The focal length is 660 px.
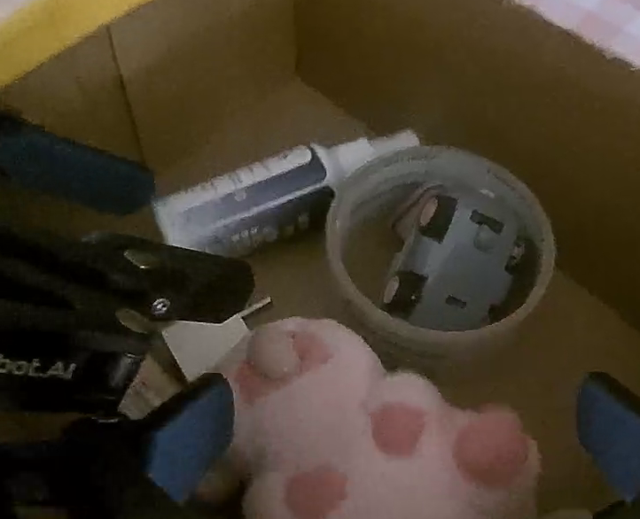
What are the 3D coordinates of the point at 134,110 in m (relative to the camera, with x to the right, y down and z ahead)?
(-0.078, -0.060, 0.262)

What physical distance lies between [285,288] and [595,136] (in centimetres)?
13.3

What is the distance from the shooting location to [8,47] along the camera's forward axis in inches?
7.69

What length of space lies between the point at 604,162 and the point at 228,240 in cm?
14.3

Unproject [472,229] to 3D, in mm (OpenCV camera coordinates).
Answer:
(53, -10, 226)

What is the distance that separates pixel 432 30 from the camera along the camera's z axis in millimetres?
238

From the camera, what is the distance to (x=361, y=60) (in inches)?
11.15

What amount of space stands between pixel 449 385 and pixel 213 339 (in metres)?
0.09

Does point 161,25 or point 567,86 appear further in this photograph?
point 161,25

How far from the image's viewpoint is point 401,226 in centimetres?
24.4

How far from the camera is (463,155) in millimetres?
248

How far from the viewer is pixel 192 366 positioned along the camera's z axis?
226 millimetres

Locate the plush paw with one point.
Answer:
(389, 443)

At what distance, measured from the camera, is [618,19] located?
1.221ft

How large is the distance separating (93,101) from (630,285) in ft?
0.73

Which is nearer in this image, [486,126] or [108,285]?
[108,285]

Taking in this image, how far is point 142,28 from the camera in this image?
23.5cm

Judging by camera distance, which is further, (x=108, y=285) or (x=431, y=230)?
(x=431, y=230)
